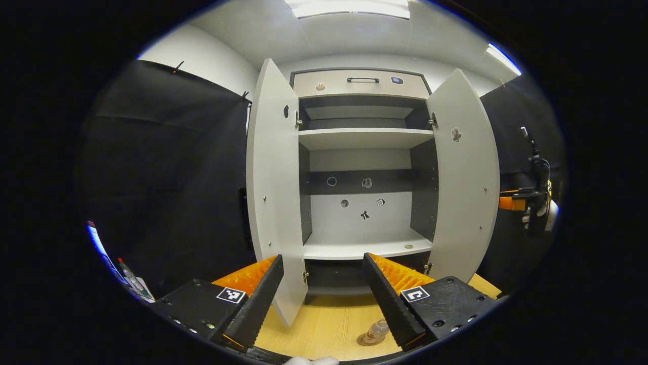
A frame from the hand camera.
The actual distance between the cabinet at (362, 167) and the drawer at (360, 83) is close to 40.7 cm.
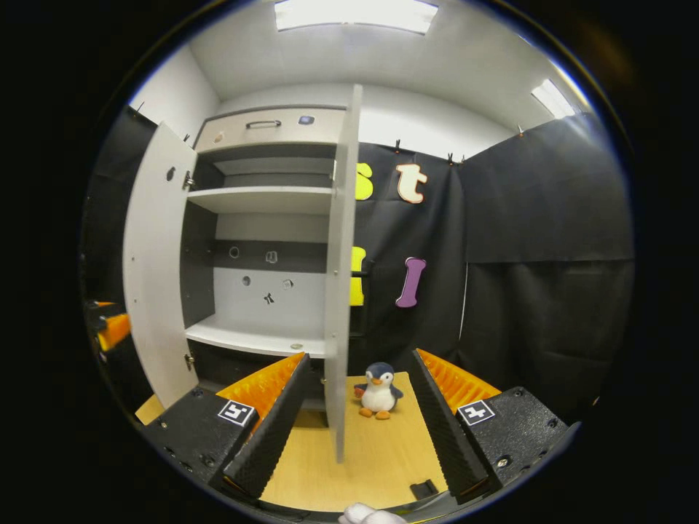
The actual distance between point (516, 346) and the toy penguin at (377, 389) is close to 73.6 cm.
